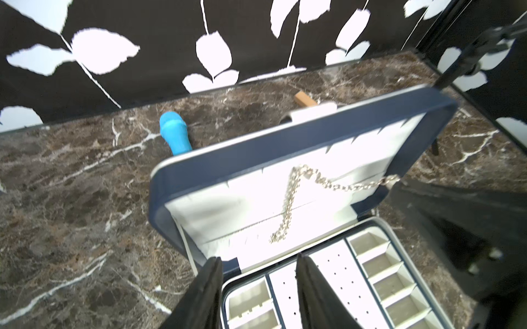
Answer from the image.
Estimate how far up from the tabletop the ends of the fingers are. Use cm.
Roughly 21.2 cm
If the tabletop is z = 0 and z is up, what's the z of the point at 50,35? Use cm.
Roughly 13.7 cm
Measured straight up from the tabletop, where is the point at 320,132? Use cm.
Roughly 22.2 cm
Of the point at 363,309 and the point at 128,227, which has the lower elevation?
The point at 128,227
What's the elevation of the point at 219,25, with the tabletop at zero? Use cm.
Roughly 11.9 cm
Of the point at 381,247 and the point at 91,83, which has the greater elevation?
The point at 381,247
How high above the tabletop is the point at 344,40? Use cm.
Roughly 5.1 cm
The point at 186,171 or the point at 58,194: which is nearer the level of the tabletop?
The point at 58,194
